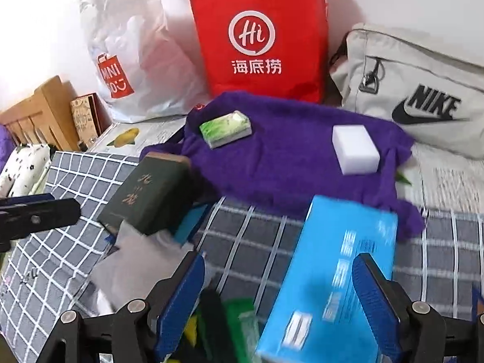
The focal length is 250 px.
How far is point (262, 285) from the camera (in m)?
0.24
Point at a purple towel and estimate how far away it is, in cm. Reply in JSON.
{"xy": [293, 162], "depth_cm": 35.9}
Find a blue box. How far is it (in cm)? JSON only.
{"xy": [335, 280], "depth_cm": 18.3}
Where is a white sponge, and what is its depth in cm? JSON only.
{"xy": [355, 149], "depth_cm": 32.6}
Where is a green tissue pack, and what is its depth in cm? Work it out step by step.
Pixel: (226, 128)
Edge pixels: (203, 138), (249, 120)
Apparent size = √((249 − 203)² + (138 − 120)²) = 49 px
Real size ≈ 7.9 cm
Depth = focal length × real size / apparent size = 250 × 7.9 / 49 = 40.3 cm
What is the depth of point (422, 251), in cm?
24.7
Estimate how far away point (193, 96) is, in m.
0.48
